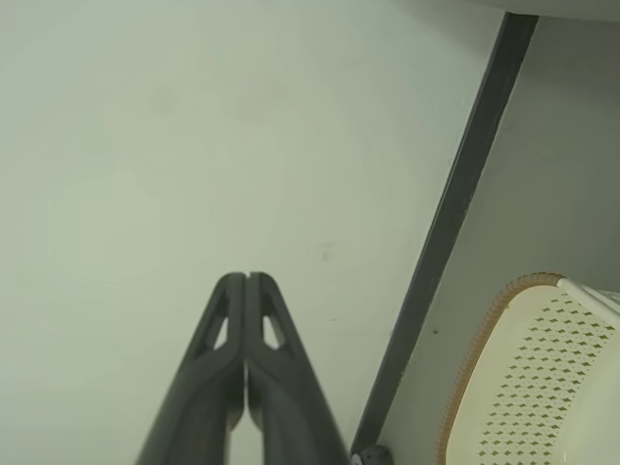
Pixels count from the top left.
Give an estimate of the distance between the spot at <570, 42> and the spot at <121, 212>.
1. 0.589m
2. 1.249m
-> 1. 0.589m
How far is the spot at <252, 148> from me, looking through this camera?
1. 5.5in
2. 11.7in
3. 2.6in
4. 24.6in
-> 4. 24.6in
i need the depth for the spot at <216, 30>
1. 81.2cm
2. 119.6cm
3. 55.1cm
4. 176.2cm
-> 3. 55.1cm
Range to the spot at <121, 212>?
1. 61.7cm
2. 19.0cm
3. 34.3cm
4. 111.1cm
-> 1. 61.7cm
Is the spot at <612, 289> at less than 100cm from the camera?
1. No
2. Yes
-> 2. Yes
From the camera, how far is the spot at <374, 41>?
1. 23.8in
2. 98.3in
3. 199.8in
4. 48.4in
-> 1. 23.8in
